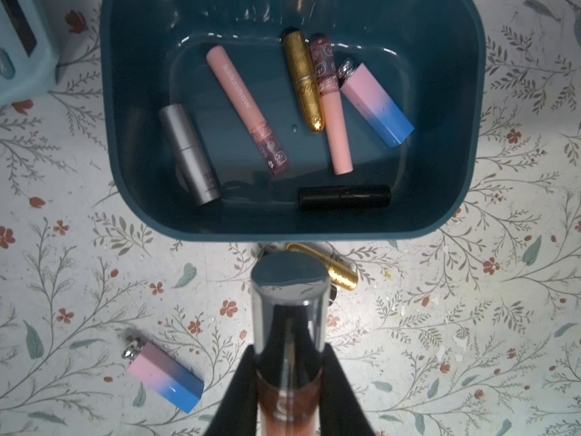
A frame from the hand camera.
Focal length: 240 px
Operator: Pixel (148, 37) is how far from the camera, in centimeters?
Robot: Approximately 17.0 cm.
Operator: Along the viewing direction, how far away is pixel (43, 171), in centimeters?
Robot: Approximately 19.9 cm.
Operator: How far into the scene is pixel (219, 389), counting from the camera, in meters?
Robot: I'd estimate 0.244 m.
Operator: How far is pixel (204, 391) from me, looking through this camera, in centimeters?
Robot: Pixel (204, 391) sits about 24.3 cm away.
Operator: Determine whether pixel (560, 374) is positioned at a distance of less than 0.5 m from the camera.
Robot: yes
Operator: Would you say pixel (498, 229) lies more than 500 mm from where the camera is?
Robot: no
